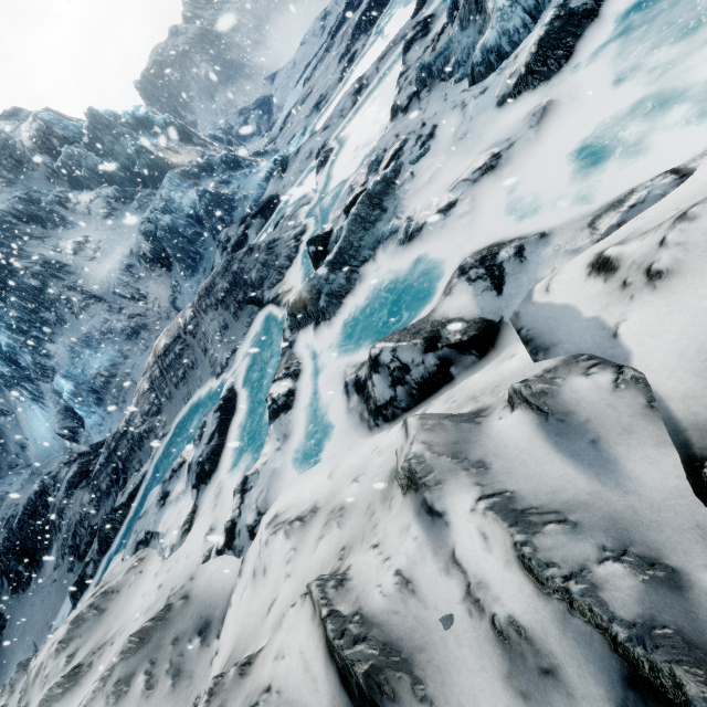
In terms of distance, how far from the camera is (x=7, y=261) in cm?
2831

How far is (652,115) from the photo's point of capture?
395 cm

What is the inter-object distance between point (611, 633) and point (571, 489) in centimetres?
70

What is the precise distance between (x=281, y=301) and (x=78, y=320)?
24224 mm

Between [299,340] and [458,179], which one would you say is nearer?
[458,179]

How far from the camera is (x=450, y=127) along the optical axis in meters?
7.04

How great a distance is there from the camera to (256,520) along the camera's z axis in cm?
532

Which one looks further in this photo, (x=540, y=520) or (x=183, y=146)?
(x=183, y=146)

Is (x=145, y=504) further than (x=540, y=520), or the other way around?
(x=145, y=504)

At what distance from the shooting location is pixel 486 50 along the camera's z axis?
21.6 feet

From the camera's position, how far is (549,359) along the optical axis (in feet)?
9.83

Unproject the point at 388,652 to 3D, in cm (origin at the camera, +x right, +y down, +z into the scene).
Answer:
(20, 172, 204)

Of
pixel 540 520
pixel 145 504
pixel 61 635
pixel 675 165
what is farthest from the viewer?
pixel 145 504

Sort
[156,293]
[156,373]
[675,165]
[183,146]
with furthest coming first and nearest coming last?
[183,146] > [156,293] > [156,373] > [675,165]

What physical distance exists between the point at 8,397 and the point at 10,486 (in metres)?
9.53

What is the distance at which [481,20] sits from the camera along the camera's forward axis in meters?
7.08

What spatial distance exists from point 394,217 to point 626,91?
361cm

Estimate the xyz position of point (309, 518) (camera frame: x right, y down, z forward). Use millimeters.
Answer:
(-492, 1861, 3984)

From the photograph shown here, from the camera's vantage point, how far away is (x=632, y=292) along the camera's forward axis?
2555 mm

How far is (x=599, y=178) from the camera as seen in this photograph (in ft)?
13.3

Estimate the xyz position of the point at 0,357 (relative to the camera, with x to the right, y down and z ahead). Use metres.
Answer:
(-28.05, 0.31, 28.09)

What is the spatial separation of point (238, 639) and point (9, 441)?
145 ft

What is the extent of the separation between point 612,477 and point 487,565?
838mm
